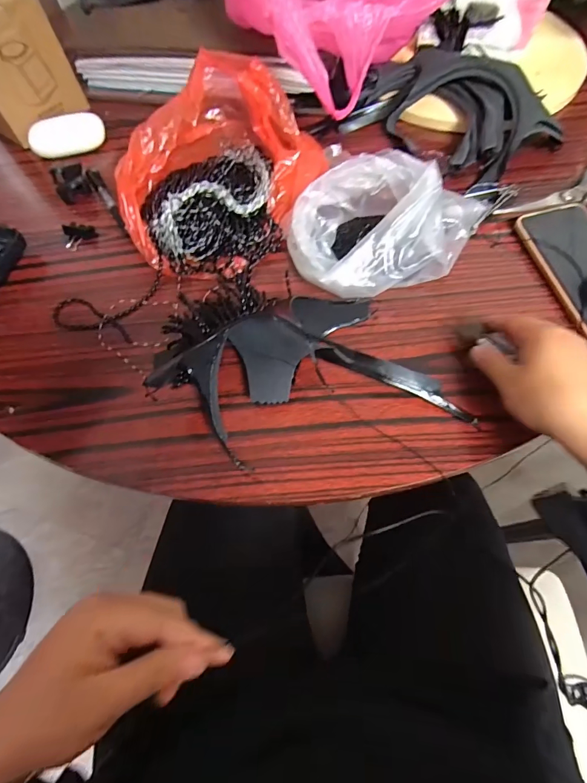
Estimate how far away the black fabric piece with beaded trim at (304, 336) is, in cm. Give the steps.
Opposite edges: (146, 379), (476, 424)
Real size ≈ 29.4 cm
Size in the image = √((476 - 146)² + (424 - 379)²) = 333 px
Focal length ≈ 390 px
Depth = focal length · real size / size in the image = 390 · 29.4 / 333 = 34.4 cm
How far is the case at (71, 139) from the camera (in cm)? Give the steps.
Opposite edges: (28, 143), (105, 128)
Real size ≈ 10.4 cm
Size in the image = √((105 - 28)² + (143 - 128)²) = 78 px
Depth = focal length · real size / size in the image = 390 · 10.4 / 78 = 52.0 cm
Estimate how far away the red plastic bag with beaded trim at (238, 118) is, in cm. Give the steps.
Opposite edges: (280, 85), (142, 256)
Real size ≈ 25.0 cm
Size in the image = √((280 - 142)² + (256 - 85)²) = 220 px
Depth = focal length · real size / size in the image = 390 · 25.0 / 220 = 44.3 cm
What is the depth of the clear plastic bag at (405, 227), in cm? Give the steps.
Opposite edges: (290, 214), (485, 214)
Real size ≈ 19.6 cm
Size in the image = 485 - 290 = 195 px
Depth = focal length · real size / size in the image = 390 · 19.6 / 195 = 39.2 cm
